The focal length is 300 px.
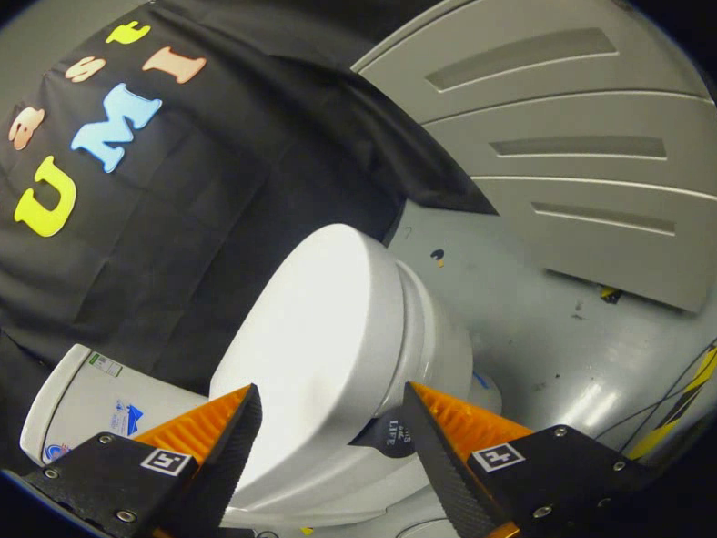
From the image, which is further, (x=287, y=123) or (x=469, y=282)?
(x=287, y=123)

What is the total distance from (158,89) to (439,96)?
1.25m

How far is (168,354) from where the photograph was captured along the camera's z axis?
3.222ft

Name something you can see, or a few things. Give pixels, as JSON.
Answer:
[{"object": "tank", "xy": [95, 403]}, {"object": "closed lid", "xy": [328, 335]}, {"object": "dark sticker", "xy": [393, 438]}]

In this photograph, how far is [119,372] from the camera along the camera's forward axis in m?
0.38

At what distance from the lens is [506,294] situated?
0.65 m

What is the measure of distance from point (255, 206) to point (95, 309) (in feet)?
2.77

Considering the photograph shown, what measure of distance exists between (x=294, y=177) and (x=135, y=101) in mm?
841

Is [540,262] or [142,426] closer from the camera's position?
[142,426]

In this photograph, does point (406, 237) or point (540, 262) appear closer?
point (540, 262)

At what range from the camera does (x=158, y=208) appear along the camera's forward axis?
91.5cm

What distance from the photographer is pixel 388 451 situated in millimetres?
160

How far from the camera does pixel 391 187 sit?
47.78 inches

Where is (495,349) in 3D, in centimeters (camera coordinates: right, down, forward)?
(30.5, 20.2, 59.1)

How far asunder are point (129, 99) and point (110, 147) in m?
0.26

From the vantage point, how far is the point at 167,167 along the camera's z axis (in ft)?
2.96

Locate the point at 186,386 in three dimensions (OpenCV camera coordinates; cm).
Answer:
(-71.2, 57.6, 101.7)

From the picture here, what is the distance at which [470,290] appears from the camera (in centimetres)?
72.9
